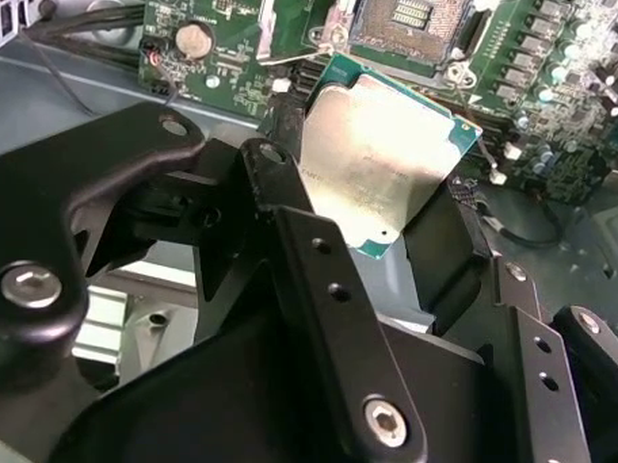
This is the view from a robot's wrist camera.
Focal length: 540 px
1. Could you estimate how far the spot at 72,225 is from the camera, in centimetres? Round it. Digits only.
8
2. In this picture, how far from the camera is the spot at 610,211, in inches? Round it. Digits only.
12
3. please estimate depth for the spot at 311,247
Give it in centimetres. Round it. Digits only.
9
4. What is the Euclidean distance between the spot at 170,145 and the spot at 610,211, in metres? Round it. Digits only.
0.29
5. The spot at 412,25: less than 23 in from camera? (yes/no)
yes
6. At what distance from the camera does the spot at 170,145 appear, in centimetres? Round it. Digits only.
10
